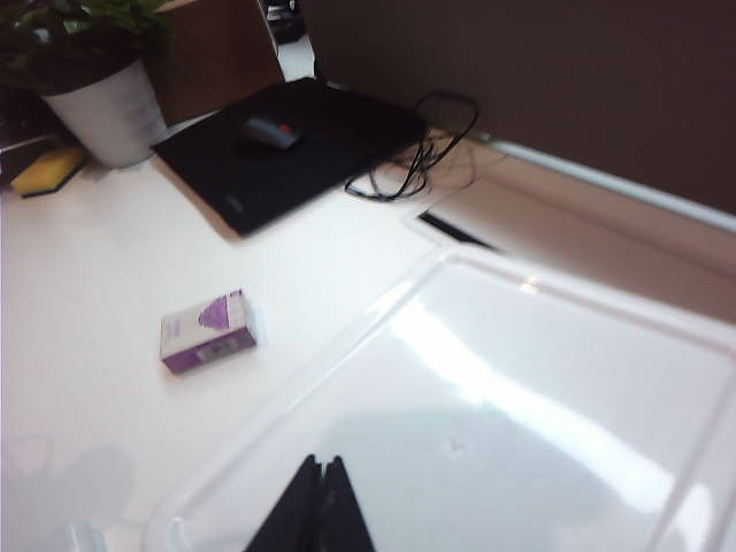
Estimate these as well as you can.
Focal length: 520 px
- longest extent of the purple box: 7.8 centimetres
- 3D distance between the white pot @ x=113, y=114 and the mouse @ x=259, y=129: 26.1 centimetres
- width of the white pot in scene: 13.1 centimetres
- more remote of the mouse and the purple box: the mouse
